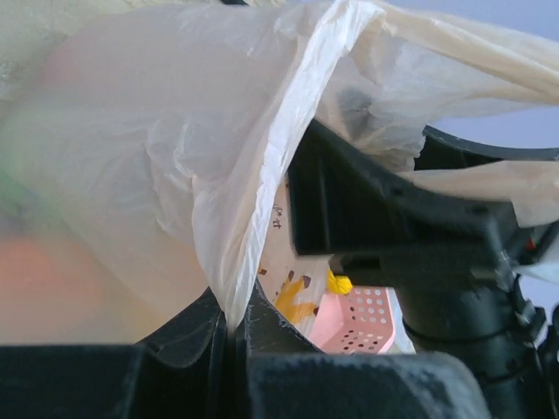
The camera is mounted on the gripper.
[request] Estimate the distance from the camera to the spot at (484,301). In cm, please.
[reply] approx. 17.1 centimeters
[request] Estimate the distance from the camera to the spot at (442,281). In cm, please.
[reply] approx. 15.5 centimeters
[request] Estimate the distance from the camera to the spot at (432,308). In cm, please.
[reply] approx. 17.6 centimeters
[request] Estimate the distance from the camera to the spot at (533,179). In cm, please.
[reply] approx. 14.7 centimeters
[request] Estimate the distance from the camera to the spot at (33,318). In cm, please.
[reply] approx. 26.6 centimeters
[request] Estimate the distance from the camera to the spot at (62,332). In cm, please.
[reply] approx. 26.9 centimeters
[request] How far from the camera would you say the spot at (332,209) is (cm)?
[reply] approx. 17.8 centimeters
[request] Please estimate how far the spot at (432,308) lies from the spot at (533,179). In cm, please.
[reply] approx. 6.9 centimeters
